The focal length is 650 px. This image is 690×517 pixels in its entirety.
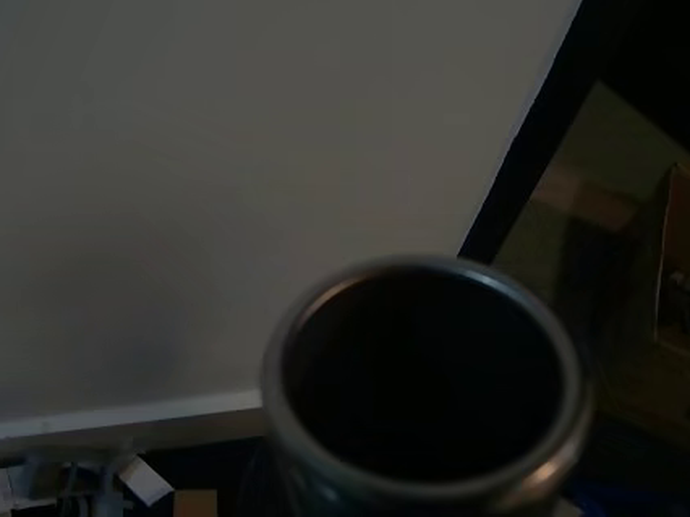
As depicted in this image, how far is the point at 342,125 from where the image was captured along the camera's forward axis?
0.366 metres

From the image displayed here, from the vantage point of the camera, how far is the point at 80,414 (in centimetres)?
59.3

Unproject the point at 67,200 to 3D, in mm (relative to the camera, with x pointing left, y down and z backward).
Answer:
(159, -33, -370)

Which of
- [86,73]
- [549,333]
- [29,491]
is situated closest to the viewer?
[549,333]

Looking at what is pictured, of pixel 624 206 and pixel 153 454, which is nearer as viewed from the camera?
pixel 153 454

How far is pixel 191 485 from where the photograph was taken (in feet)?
2.083

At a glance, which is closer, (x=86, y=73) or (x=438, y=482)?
(x=438, y=482)

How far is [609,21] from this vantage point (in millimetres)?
332

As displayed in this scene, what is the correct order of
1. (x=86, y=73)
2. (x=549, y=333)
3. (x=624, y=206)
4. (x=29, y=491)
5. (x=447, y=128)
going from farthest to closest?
(x=624, y=206)
(x=29, y=491)
(x=447, y=128)
(x=86, y=73)
(x=549, y=333)

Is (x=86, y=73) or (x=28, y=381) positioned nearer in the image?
(x=86, y=73)

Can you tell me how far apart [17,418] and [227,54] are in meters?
0.435

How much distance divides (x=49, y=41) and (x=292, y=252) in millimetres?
209

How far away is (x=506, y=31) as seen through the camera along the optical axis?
13.25 inches

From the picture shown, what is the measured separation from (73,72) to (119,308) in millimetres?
207

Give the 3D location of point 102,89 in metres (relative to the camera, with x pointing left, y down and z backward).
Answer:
(0.118, -0.082, -0.316)

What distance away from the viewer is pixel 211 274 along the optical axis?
1.489 feet

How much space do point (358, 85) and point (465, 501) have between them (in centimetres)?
30.7

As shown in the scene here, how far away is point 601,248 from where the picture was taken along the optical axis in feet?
2.979

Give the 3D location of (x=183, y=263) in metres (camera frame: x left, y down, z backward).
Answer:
(0.109, 0.004, -0.438)

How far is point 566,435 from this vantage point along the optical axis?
0.068m

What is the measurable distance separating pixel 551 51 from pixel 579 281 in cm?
58.0

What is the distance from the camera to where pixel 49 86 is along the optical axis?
1.013 feet

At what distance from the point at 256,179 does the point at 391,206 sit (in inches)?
3.77
